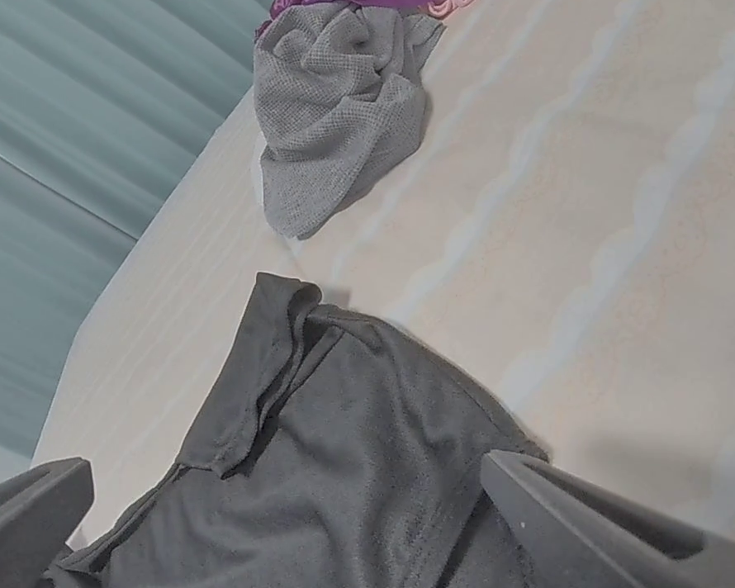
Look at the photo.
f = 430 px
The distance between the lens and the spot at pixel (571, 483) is 3in.
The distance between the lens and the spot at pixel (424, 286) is 9in.
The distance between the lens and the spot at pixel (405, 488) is 6in.
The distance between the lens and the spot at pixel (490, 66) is 11in.
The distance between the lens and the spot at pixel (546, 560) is 3in.
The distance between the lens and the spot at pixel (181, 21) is 46in.
